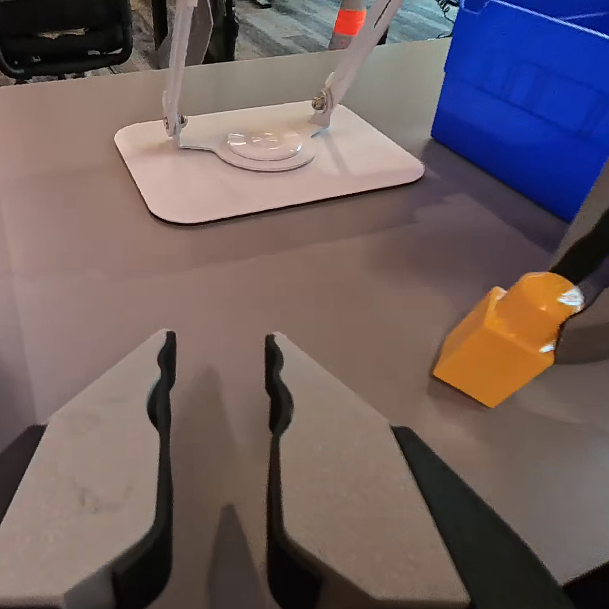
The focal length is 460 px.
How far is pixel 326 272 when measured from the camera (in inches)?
11.79

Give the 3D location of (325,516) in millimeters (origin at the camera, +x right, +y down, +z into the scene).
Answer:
(3, 35, 72)

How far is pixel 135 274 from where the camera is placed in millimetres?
273

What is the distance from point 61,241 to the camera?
0.942 ft

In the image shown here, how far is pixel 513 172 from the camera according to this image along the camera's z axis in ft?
1.33

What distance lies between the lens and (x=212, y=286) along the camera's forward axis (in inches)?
10.81

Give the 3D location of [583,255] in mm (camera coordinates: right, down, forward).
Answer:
(106, -16, 210)

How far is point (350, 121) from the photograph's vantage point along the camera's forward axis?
0.47 metres

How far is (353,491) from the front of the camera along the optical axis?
0.08 meters

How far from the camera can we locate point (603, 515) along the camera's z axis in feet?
0.66

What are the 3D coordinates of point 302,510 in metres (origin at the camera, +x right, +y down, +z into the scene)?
(-0.001, 0.034, 0.072)

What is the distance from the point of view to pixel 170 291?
0.870 ft
